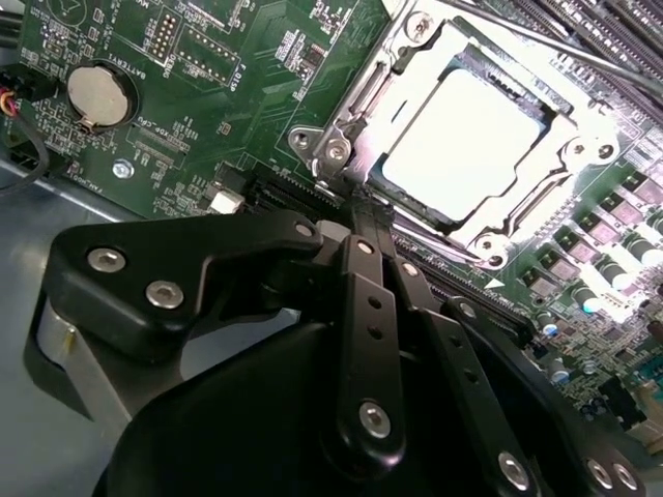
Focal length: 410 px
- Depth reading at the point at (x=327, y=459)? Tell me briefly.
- The range from the camera to the point at (x=327, y=459) is 6.2 centimetres.
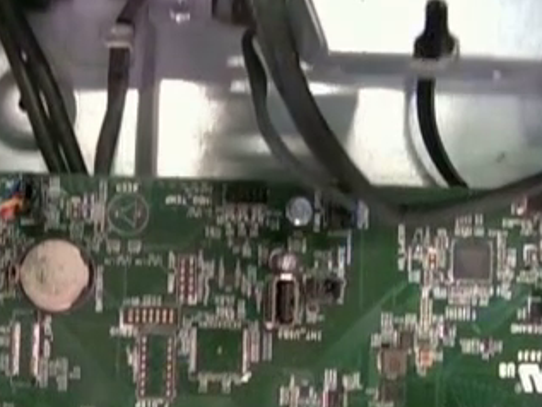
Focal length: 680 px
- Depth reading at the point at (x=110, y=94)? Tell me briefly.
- The range from the camera to the point at (x=110, y=94) is 21.6 centimetres.
